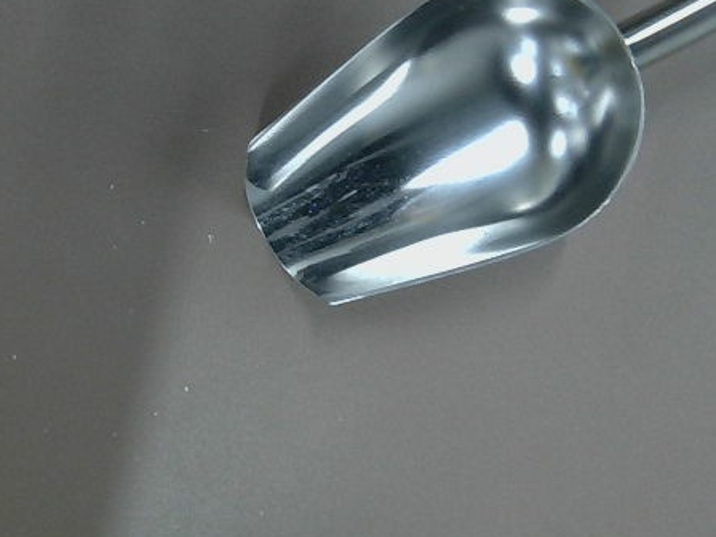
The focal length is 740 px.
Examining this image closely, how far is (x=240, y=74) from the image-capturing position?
11.32 inches

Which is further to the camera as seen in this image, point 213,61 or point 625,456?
point 625,456

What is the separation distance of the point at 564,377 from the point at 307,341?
108 millimetres

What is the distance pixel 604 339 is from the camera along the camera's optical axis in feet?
1.03

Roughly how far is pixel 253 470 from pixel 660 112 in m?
0.22

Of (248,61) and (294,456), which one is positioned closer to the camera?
(248,61)

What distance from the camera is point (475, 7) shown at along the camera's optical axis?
26.0 cm

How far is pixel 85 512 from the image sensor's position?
0.30m

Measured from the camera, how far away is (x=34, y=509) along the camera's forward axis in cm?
30.2

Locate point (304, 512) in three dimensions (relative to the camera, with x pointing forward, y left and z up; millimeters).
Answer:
(312, 22, -101)

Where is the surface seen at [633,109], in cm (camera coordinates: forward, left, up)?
(25.4, -9.4, 5.4)

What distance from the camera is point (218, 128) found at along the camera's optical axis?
29.0 centimetres

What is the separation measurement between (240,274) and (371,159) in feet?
0.23

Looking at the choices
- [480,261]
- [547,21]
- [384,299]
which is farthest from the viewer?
[384,299]

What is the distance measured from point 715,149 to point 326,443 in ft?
0.65

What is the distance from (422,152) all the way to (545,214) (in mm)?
51

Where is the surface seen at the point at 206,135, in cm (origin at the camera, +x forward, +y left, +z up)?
(28.9, 6.0, 5.3)

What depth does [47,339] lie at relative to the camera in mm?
294

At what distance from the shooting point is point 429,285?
0.998ft

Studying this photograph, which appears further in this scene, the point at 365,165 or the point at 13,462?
the point at 13,462

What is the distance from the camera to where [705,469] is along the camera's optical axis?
32.3cm

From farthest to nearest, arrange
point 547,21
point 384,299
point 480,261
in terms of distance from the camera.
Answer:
1. point 384,299
2. point 480,261
3. point 547,21
